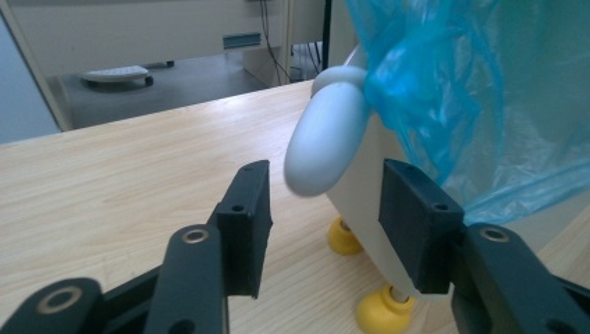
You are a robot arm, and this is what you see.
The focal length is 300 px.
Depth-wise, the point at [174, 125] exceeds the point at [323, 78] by 36.8 cm.
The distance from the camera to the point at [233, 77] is 208.0 cm.
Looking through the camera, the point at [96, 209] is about 32.7 cm away.
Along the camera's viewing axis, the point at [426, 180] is 8.5 cm out.
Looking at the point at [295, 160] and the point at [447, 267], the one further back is the point at [295, 160].
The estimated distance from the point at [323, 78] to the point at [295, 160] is 3.0 cm.
